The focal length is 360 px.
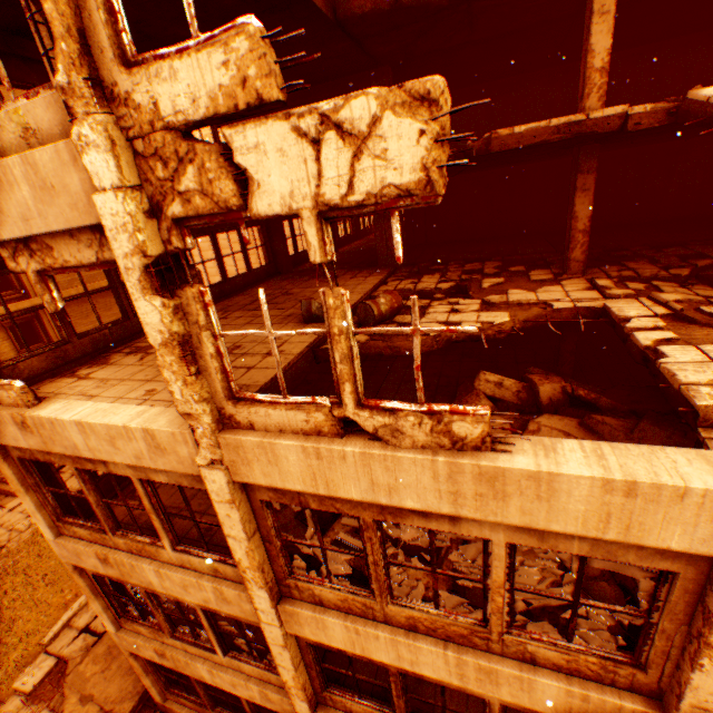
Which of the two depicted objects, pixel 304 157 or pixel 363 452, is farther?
pixel 363 452

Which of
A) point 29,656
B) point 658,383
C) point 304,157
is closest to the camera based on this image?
point 304,157

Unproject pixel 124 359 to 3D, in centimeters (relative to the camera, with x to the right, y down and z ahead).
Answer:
(-468, 6, 718)

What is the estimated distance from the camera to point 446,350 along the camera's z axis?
12.7m

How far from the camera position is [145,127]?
2904 mm

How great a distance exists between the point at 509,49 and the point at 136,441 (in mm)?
13626

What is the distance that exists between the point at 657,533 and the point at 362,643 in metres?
4.04

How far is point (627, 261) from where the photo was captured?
30.0ft

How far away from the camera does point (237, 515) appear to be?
446cm

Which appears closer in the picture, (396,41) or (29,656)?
(396,41)

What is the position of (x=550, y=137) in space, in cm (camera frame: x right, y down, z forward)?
(333, -375, 610)

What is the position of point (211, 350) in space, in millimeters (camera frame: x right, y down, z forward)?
(-1514, -64, 3713)

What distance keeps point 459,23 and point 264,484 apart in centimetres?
1072

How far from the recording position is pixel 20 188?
3.44 m

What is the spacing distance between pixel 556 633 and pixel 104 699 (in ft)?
39.7

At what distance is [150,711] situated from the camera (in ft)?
31.4

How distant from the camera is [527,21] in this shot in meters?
8.71

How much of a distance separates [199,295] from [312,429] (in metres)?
1.75

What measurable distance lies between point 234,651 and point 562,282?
33.9 ft

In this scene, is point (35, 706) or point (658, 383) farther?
point (35, 706)

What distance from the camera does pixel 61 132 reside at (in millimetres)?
3170

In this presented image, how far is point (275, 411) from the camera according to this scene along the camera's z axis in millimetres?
3787

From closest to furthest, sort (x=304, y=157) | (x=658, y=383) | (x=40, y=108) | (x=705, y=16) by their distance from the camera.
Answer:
(x=304, y=157), (x=40, y=108), (x=658, y=383), (x=705, y=16)
